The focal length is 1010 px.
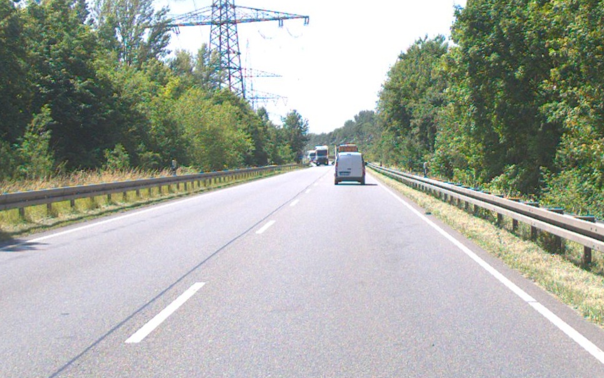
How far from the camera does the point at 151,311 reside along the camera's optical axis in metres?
9.95

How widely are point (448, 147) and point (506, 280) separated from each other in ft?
171

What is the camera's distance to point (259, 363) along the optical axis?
7516 mm

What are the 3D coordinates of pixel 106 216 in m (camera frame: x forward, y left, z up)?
(25.81, 4.88, -0.65)

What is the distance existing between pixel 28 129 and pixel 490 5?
21.8 m

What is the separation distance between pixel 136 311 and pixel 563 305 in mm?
4331

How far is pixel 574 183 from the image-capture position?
104ft

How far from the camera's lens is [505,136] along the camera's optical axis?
46.5 m

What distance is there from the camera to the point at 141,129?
57740 millimetres

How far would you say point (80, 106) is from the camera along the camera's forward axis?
5204cm

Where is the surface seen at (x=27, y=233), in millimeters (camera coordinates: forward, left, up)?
(19664, 5198, -795)

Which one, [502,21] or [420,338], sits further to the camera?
[502,21]

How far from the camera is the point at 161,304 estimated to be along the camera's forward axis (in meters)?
10.5

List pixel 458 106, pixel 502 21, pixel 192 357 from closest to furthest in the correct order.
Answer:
pixel 192 357
pixel 502 21
pixel 458 106

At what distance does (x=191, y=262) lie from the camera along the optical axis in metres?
14.6

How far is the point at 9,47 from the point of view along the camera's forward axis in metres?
47.1

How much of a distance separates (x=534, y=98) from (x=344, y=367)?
34652 millimetres

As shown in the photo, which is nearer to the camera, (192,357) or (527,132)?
(192,357)

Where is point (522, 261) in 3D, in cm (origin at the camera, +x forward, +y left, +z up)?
(1439, -316, -100)

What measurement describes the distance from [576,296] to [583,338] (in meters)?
2.30

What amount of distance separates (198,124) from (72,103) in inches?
888

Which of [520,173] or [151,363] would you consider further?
[520,173]

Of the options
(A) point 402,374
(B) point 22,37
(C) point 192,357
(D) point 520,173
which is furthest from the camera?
(B) point 22,37
